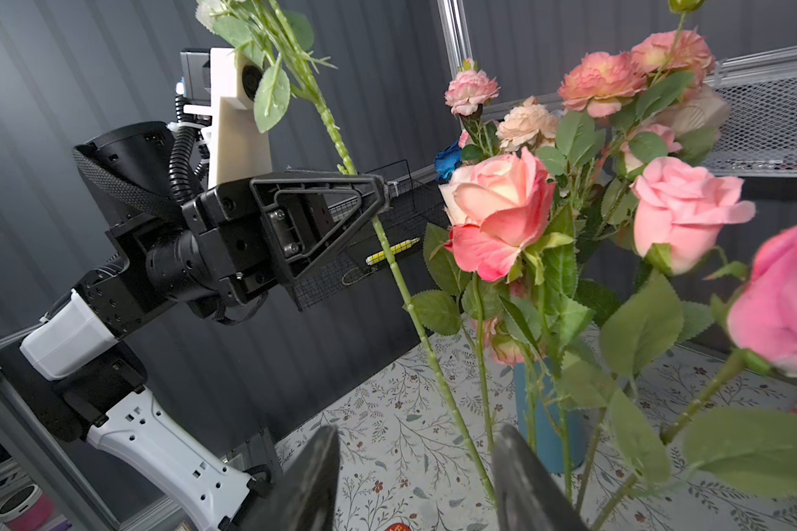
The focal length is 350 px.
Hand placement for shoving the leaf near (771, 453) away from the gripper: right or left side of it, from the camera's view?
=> Left.
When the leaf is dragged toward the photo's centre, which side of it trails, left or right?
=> Right.
